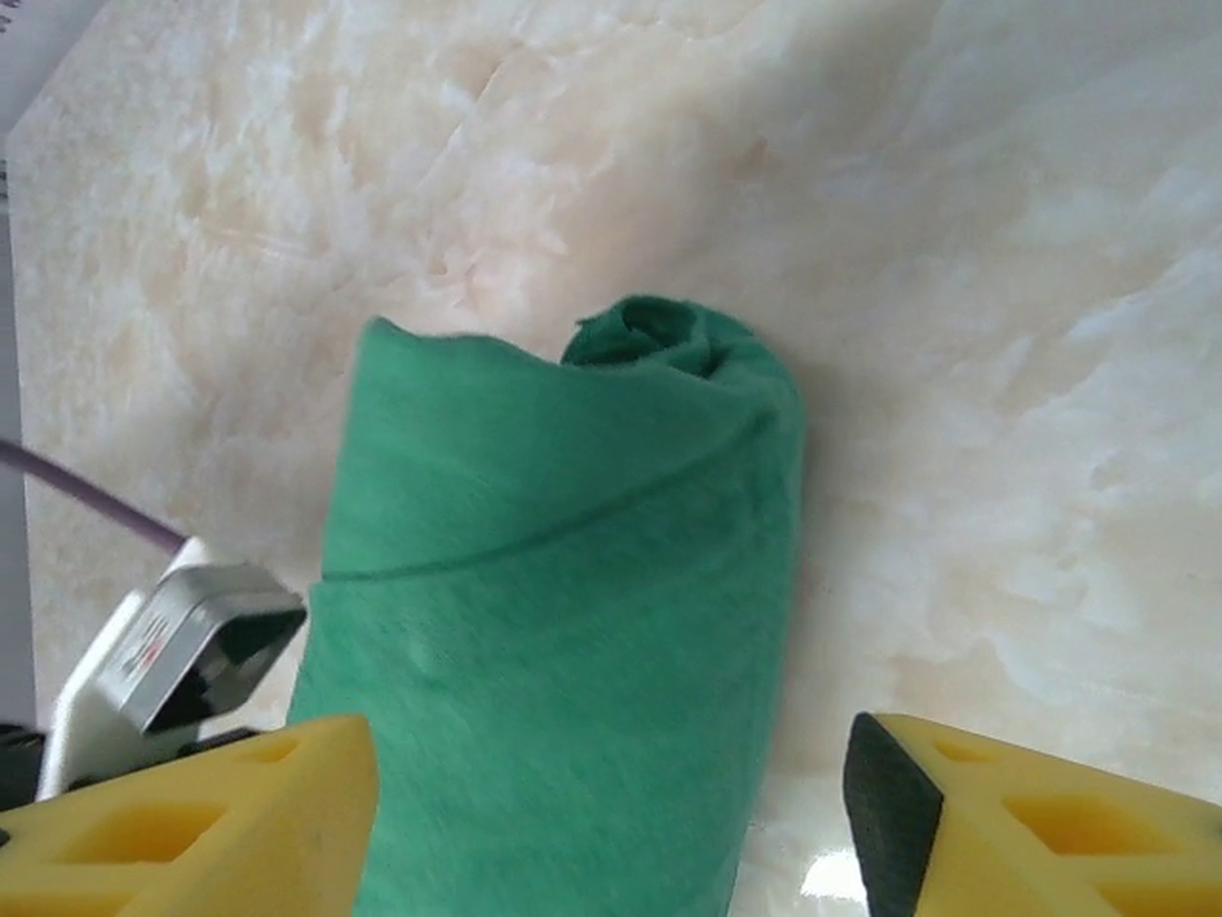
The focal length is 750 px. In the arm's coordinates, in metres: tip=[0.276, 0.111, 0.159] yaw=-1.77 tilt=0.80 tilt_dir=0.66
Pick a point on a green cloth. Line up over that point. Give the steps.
Green cloth: pixel (548, 600)
Going straight down, the gripper lands at: (934, 606)
Gap right in the picture ≈ -0.043 m
Gap up in the picture ≈ 0.011 m
Picture right, in the arm's axes = (cos(yaw), sin(yaw)) = (cos(-1.77), sin(-1.77)) = (-0.198, -0.980)
Picture up, in the arm's axes = (-sin(yaw), cos(yaw)) = (0.980, -0.198)
Move = gap right · picture right + gap up · picture up = -0.043 · (-0.198, -0.980) + 0.011 · (0.980, -0.198) = (0.019, 0.040) m
Target = tip + move = (0.276, 0.111) + (0.019, 0.040) = (0.295, 0.151) m
Distance to move = √(0.019² + 0.040²) = 0.044 m
Lined up to begin with (within 0.02 m)? 0.044 ≥ 0.02, so no
